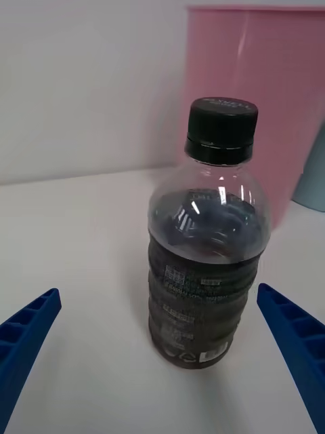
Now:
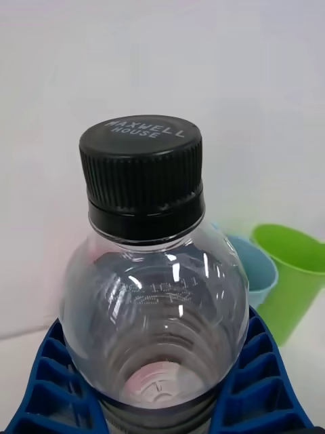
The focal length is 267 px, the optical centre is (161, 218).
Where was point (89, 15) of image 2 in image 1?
out of view
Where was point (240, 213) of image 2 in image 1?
out of view
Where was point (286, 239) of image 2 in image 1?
out of view
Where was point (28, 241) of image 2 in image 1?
[125, 22]
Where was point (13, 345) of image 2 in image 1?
[111, 177]
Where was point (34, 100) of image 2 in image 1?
out of view
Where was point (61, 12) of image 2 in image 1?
out of view
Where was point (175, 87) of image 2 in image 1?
out of view
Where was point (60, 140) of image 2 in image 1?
out of view
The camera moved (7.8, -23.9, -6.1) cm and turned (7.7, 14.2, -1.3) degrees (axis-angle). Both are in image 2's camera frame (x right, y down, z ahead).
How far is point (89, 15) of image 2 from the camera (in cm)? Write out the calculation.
Match in image 1: out of view, so can't triangulate
Depth by eye ~ 32.2 cm
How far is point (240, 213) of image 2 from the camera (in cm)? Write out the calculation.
Match in image 1: out of view, so can't triangulate
Depth by eye ~ 58.0 cm
